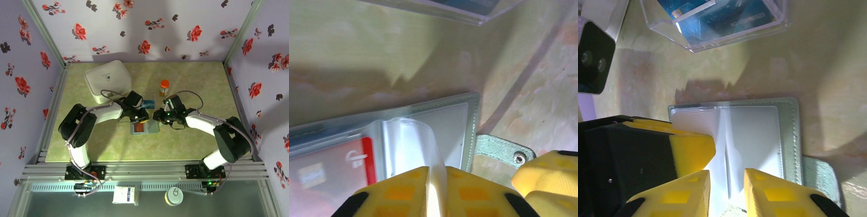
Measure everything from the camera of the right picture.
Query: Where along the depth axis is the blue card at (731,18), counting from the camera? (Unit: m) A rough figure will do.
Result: It's about 0.12 m away.
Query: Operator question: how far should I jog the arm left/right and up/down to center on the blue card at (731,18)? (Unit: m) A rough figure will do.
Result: Correction is 0.00 m to the right and 0.08 m up.
